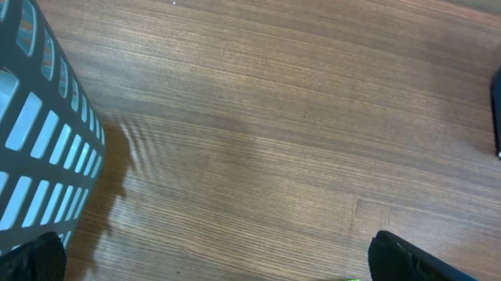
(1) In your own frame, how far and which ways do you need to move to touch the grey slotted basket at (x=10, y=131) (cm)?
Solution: The fingertips need to go 8.7 centimetres to the left, 1.9 centimetres up and 4.7 centimetres forward.
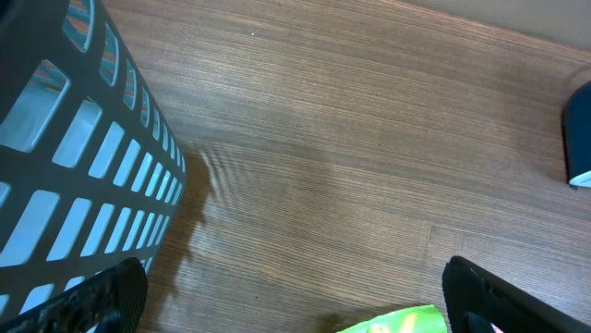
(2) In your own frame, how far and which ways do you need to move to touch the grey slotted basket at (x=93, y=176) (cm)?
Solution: The fingertips need to go 9.0 centimetres to the left, 1.0 centimetres up and 4.7 centimetres forward.
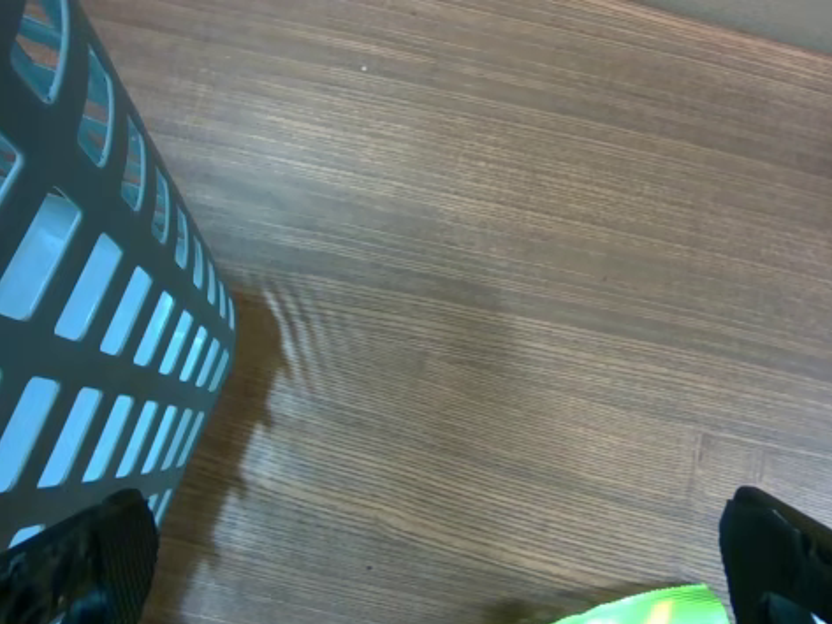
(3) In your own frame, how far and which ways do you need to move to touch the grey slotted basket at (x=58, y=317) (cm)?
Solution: The fingertips need to go 9.0 centimetres to the left, 1.3 centimetres up and 5.0 centimetres forward.
